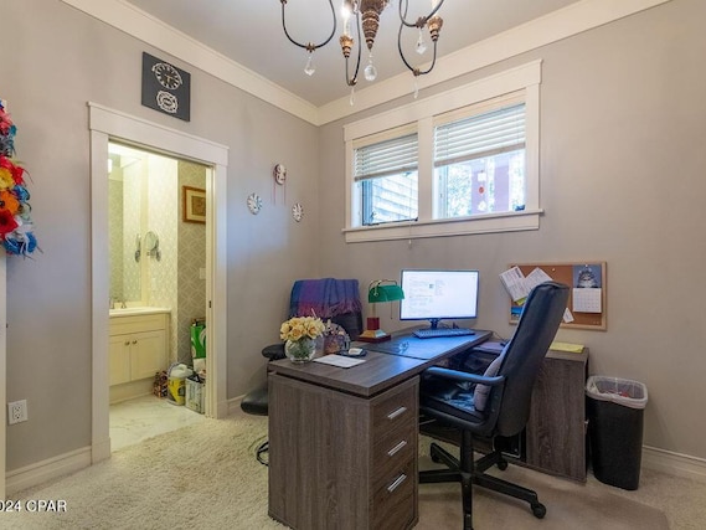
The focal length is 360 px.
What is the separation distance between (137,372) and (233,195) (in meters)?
1.95

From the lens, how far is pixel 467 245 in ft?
8.95

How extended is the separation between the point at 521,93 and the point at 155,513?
333cm

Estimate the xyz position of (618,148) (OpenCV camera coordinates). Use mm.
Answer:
(1640, -719, 2113)

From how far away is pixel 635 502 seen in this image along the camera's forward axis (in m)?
1.73

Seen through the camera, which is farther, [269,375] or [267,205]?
[267,205]

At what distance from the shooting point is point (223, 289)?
2.95 meters

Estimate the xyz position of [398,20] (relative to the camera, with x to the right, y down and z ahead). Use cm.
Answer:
(32, -166, 241)

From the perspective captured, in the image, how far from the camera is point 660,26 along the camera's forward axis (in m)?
1.99

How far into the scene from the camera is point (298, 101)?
3533mm

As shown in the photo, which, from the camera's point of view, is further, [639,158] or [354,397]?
[639,158]

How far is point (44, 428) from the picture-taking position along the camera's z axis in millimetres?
2096

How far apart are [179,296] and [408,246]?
90.8 inches

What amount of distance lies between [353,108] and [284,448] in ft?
9.87

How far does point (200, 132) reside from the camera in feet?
9.23

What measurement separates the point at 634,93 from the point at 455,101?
1164mm

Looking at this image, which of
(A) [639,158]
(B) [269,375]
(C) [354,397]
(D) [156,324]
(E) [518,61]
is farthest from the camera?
(D) [156,324]

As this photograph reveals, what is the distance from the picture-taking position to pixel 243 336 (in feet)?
10.2

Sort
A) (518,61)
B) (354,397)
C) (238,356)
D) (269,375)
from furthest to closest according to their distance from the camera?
1. (238,356)
2. (518,61)
3. (269,375)
4. (354,397)

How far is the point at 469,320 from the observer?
268 cm

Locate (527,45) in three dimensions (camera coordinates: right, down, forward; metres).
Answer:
(1.23, -1.54, 2.44)

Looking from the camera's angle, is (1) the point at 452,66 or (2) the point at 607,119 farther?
(1) the point at 452,66

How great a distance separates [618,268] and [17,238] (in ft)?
10.9
